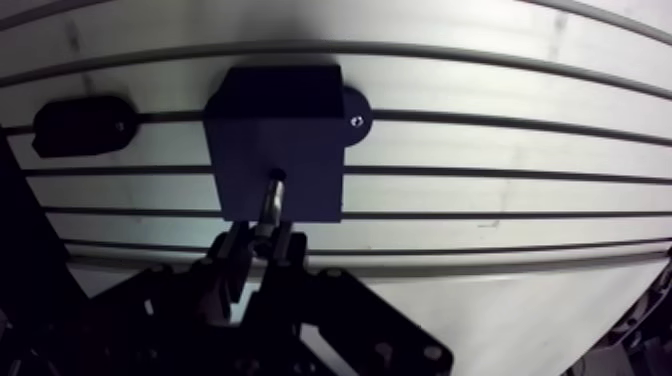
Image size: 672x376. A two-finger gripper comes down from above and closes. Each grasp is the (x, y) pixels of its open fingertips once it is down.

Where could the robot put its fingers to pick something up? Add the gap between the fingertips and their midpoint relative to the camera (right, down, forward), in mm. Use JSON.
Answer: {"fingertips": [[65, 86], [94, 160]], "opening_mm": 72, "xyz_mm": [-203, -59, 256]}

